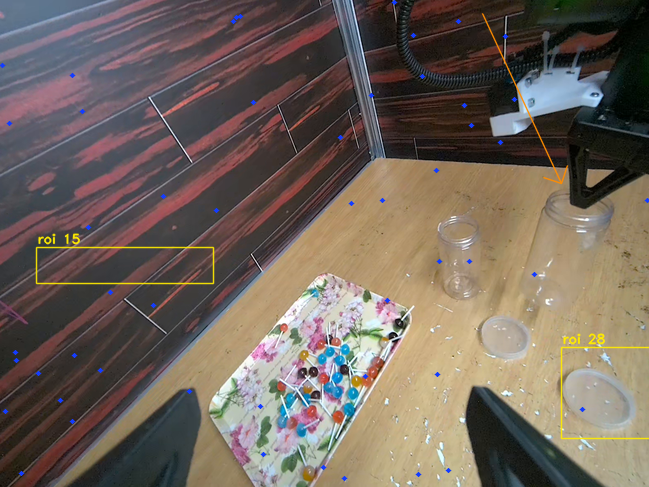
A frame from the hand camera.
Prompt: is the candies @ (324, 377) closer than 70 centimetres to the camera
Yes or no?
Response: yes

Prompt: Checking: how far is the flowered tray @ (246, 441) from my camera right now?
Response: 38.9 centimetres

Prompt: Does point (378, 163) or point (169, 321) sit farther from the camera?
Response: point (378, 163)

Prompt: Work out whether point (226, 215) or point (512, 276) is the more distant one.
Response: point (226, 215)

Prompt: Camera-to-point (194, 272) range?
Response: 55.7 centimetres

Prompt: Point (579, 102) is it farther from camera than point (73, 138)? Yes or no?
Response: no

